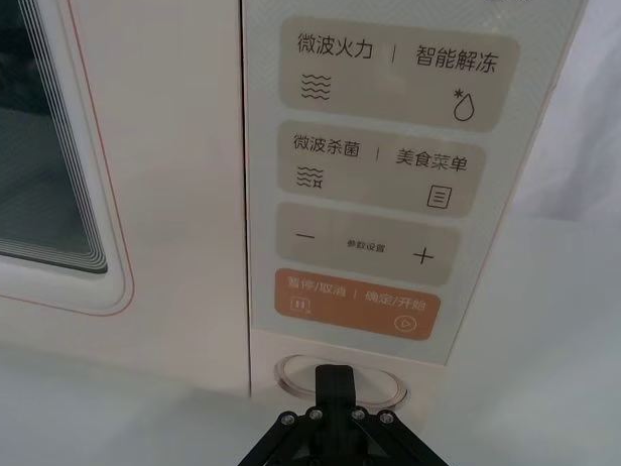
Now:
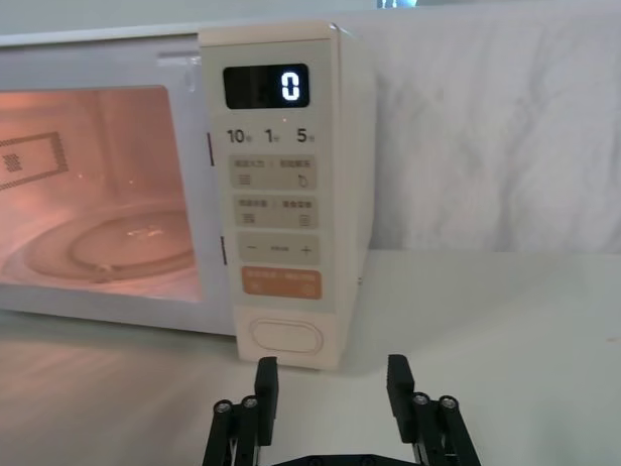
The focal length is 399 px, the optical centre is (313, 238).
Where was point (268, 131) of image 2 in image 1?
out of view
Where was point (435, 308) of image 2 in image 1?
[525, 310]
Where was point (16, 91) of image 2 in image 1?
out of view
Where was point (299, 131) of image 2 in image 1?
out of view
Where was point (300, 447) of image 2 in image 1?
out of view
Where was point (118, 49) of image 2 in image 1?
out of view
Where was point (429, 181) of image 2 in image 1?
hidden
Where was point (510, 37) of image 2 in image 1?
out of view
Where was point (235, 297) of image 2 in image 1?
[258, 316]
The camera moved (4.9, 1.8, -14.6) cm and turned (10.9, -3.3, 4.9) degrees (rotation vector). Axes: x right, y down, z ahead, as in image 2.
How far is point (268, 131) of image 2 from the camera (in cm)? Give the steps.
Same point in image 1: out of view, so can't triangulate
Estimated depth ≈ 24.4 cm
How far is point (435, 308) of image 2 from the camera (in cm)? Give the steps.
Same point in image 1: (525, 310)
Lens distortion: small
With the camera's turn undone = (525, 310) rotated by (-10.9, 3.3, -4.9) degrees = (577, 375)
Disparity in x = 577 − 435 = 142 px
Pixels from centre = 577 − 313 = 264 px
Depth = (focal length × move right − pixels from centre × move ahead) / disparity = (399 × 4.9 − 264 × (-14.6)) / 142 = (1955.1 − (-3854.4)) / 142 = 5809.5 / 142 = 40.9 cm
